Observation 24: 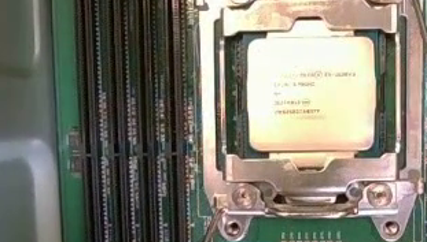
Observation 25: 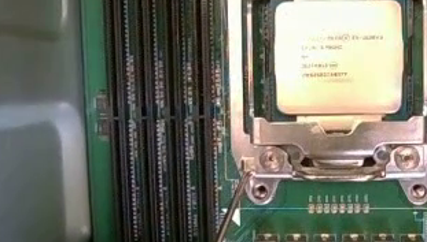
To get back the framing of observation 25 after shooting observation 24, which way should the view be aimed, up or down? down
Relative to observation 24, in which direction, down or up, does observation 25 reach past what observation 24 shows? down
